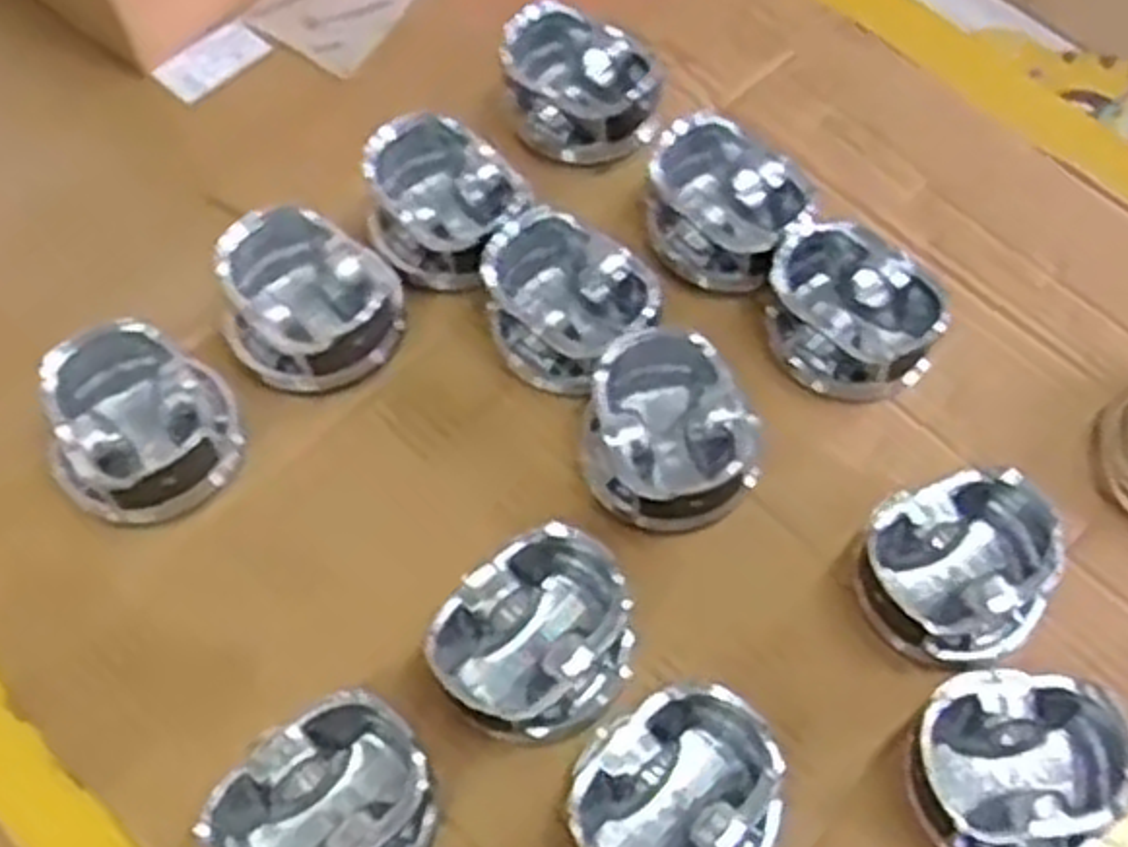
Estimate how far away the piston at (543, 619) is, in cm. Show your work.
Opposite edges: (612, 553), (467, 715)
Real size ≈ 9.5 cm
Size in pixels = √((612 - 467)² + (715 - 553)²) = 217 px
Focal length ≈ 1230 px
Depth = focal length · real size / size in pixels = 1230 · 9.5 / 217 = 53.8 cm
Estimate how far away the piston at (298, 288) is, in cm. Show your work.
Opposite edges: (220, 290), (404, 291)
Real size ≈ 9.1 cm
Size in pixels = √((404 - 220)² + (291 - 290)²) = 184 px
Depth = focal length · real size / size in pixels = 1230 · 9.1 / 184 = 60.8 cm
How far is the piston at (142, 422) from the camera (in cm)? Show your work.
Opposite edges: (46, 422), (240, 422)
Real size ≈ 9.1 cm
Size in pixels = 240 - 46 = 194 px
Depth = focal length · real size / size in pixels = 1230 · 9.1 / 194 = 57.7 cm
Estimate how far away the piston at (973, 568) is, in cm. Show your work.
Opposite edges: (855, 565), (1065, 565)
Real size ≈ 9.5 cm
Size in pixels = 1065 - 855 = 210 px
Depth = focal length · real size / size in pixels = 1230 · 9.5 / 210 = 55.6 cm
